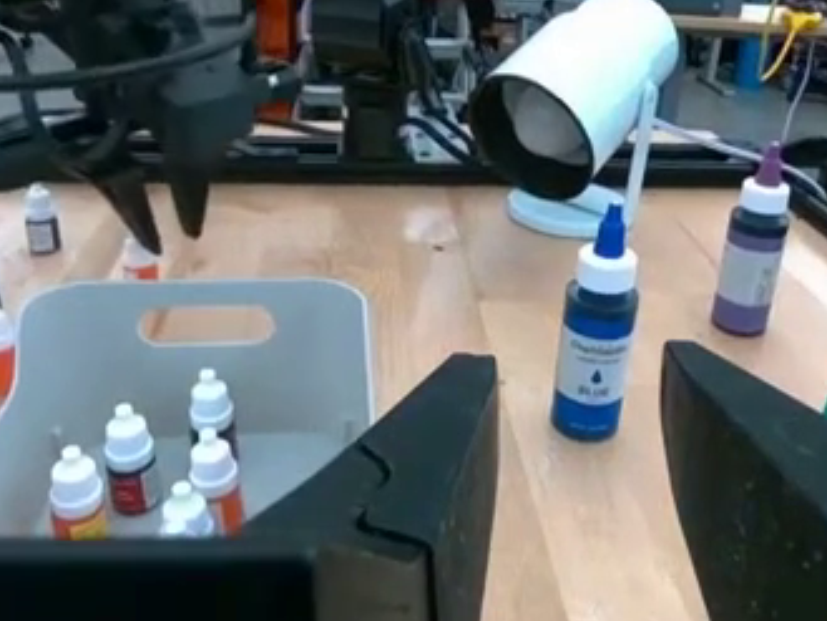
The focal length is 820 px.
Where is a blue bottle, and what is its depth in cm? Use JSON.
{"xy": [602, 295], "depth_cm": 35.5}
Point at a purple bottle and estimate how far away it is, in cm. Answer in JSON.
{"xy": [757, 230], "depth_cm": 45.5}
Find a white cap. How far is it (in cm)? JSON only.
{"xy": [76, 478], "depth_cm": 28.9}
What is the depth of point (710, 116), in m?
3.30
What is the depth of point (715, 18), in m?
2.06
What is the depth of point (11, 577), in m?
0.04
